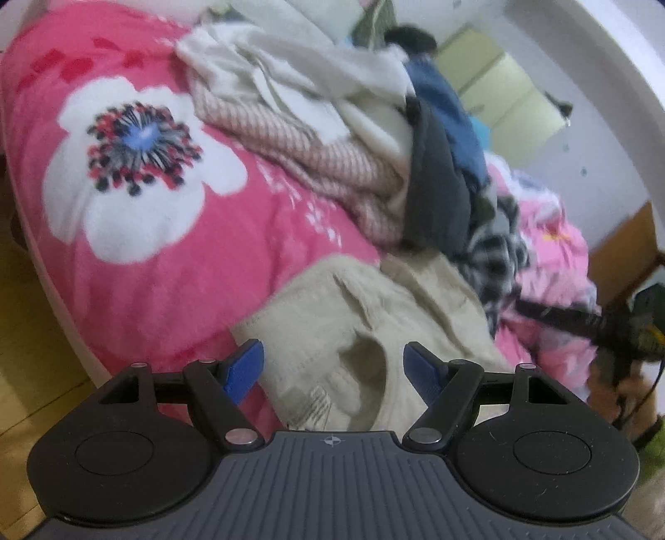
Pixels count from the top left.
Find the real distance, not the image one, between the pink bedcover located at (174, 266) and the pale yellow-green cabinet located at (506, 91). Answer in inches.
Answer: 97.8
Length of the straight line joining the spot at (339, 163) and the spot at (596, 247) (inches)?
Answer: 112.2
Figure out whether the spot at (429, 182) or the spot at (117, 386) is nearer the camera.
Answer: spot at (117, 386)
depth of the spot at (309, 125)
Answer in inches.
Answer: 14.4
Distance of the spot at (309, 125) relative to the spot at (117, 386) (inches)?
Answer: 14.5
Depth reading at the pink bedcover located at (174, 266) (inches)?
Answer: 7.4
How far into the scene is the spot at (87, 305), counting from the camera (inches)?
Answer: 6.9
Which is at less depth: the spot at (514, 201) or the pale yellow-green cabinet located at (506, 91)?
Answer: spot at (514, 201)
